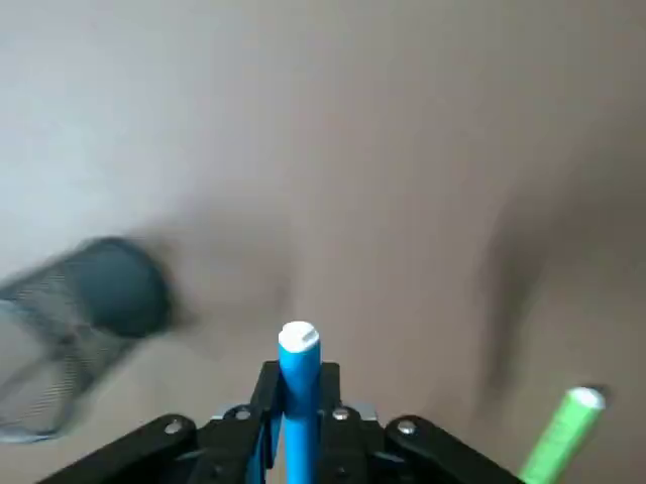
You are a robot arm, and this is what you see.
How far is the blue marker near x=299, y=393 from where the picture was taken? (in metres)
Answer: about 0.134 metres
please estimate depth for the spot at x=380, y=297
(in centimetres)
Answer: about 25.9 centimetres
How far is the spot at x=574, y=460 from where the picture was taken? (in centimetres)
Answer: about 27.3 centimetres
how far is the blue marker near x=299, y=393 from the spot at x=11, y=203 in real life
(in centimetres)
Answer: about 28.4 centimetres
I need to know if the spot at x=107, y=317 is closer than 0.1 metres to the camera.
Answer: no
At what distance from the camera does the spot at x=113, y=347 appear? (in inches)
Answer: about 9.0 inches
